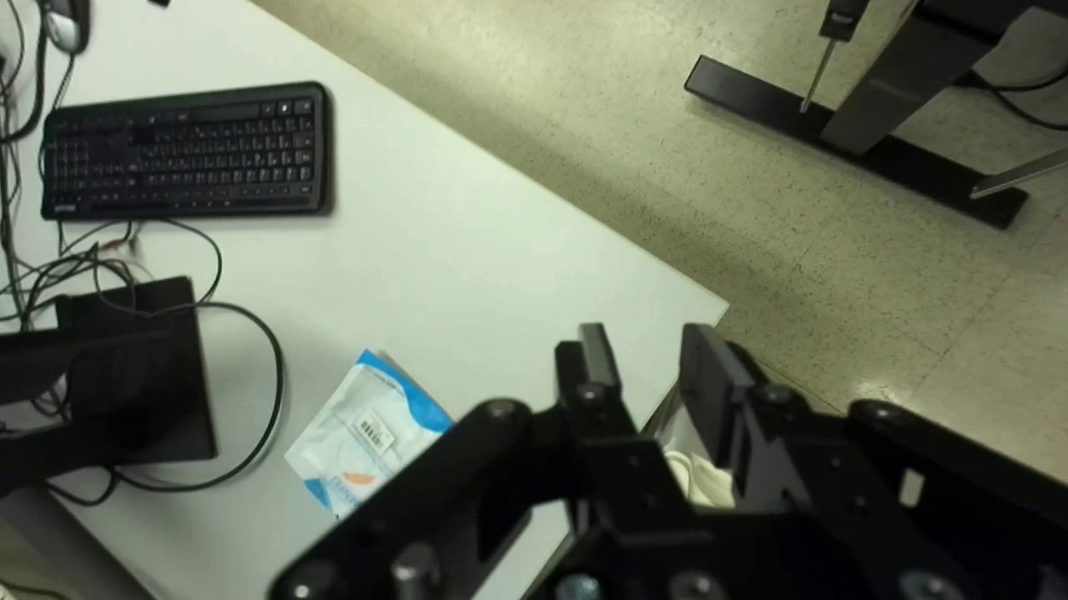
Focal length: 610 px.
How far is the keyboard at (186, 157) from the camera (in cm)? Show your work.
Actual size ≈ 15.8 cm
Endpoints: (185, 93), (188, 218)
Apparent size = √((188 - 185)² + (218 - 93)²) = 125 px
Depth = focal length · actual size / apparent size = 610 · 15.8 / 125 = 77.1 cm
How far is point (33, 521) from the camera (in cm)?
84.8
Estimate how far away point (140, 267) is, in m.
0.833
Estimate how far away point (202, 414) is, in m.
0.798
